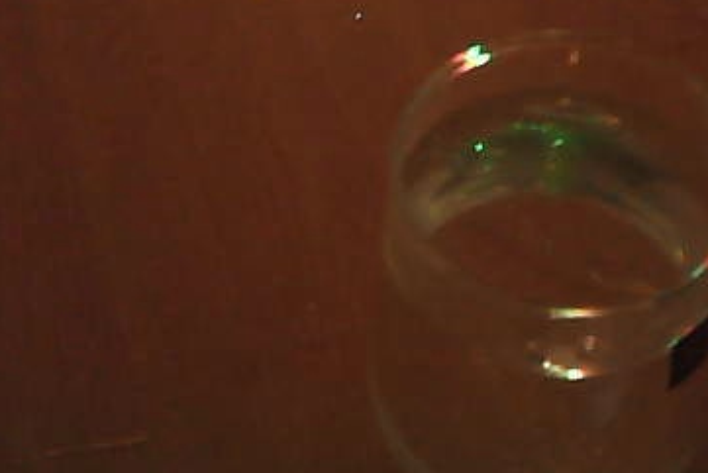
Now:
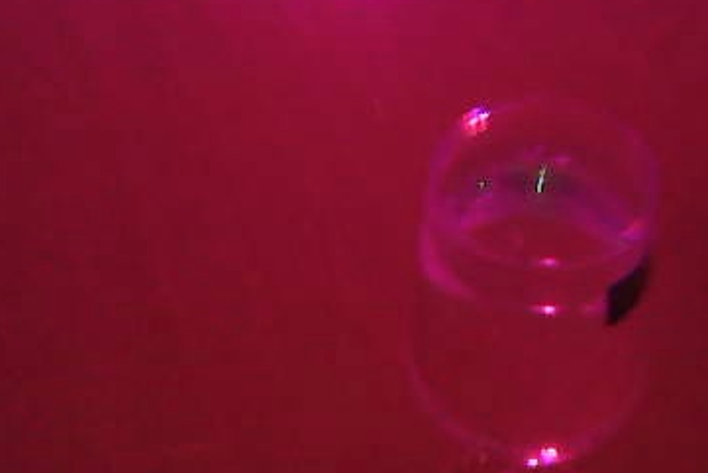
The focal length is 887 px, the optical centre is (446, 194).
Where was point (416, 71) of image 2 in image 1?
out of view
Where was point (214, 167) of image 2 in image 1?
[146, 71]
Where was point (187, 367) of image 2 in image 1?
[111, 327]
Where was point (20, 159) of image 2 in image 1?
out of view
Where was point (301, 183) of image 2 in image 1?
[251, 90]
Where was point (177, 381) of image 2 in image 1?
[99, 345]
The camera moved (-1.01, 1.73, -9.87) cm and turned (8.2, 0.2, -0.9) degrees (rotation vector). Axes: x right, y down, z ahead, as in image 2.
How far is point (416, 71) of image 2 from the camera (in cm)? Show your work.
Match in image 1: out of view, so can't triangulate
Estimated depth ≈ 62.7 cm
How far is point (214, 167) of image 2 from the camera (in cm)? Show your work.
Match in image 1: (146, 71)
Lens distortion: small
Without the rotation = (146, 71) rotated by (-8.2, -0.2, 0.9) degrees = (146, 194)
Parallax in x = 146 - 214 = -68 px
Pixels from centre = 146 - 446 = -300 px
Depth = (focal length * move right - pixels from centre * move ahead) / parallax = (887 * (-1.01) - (-300) * (-9.87)) / (-68) = (-895.87 - 2961) / (-68) = -3856.87 / (-68) = 56.7 cm
